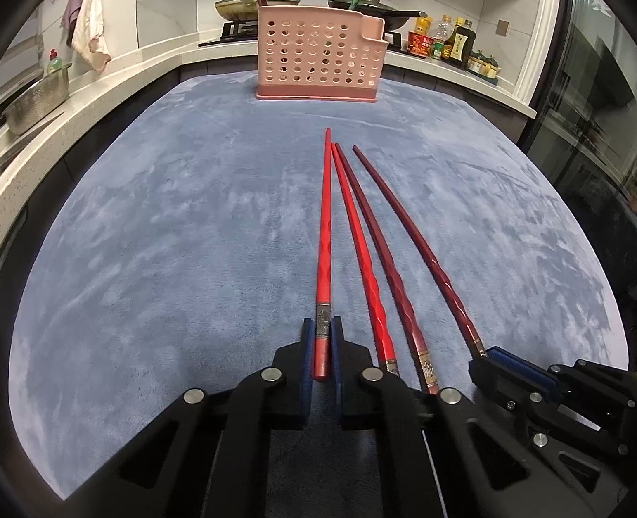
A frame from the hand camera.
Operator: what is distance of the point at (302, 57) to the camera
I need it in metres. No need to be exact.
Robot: Roughly 0.26 m.
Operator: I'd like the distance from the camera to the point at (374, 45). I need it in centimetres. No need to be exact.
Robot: It's 26 cm away.
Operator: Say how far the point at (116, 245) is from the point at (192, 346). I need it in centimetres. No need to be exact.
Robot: That's roughly 10 cm.
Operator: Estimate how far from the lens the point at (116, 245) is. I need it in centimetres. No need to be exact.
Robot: Somewhere near 14 cm.
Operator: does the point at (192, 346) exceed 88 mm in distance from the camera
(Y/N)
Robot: Y
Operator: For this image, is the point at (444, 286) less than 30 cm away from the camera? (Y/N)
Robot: Y
